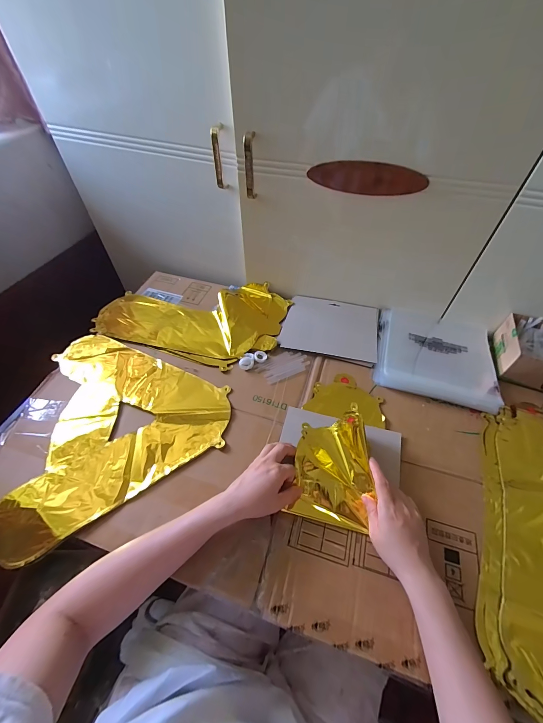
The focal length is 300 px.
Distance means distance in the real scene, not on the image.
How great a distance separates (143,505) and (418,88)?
1.246m

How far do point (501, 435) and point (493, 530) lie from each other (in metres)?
0.162

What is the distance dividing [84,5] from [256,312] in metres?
0.896

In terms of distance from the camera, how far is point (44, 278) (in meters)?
0.850

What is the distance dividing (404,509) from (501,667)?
181 millimetres

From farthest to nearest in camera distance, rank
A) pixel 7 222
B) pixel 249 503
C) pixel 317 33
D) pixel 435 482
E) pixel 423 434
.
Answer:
1. pixel 7 222
2. pixel 317 33
3. pixel 423 434
4. pixel 435 482
5. pixel 249 503

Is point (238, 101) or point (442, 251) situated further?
point (442, 251)

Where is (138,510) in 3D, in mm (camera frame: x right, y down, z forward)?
(-194, 217, 433)

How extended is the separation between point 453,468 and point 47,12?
4.159ft

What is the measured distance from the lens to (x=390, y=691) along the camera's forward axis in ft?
2.591

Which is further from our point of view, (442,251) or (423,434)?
(442,251)

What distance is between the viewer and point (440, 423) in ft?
1.706

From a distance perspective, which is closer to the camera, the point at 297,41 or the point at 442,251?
the point at 442,251

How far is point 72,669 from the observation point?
11.23 inches

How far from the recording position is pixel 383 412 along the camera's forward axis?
52.6cm

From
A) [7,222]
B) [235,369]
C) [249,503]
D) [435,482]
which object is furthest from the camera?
[7,222]

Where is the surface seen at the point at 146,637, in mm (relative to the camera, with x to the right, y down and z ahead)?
(-213, 473, 508)

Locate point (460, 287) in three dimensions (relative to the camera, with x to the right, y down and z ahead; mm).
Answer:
(386, -151, 607)

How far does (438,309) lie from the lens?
0.659m

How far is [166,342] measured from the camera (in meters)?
0.628

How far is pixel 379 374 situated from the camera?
22.35 inches

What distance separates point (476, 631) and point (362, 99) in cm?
125.9

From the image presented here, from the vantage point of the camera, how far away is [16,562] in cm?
39.6
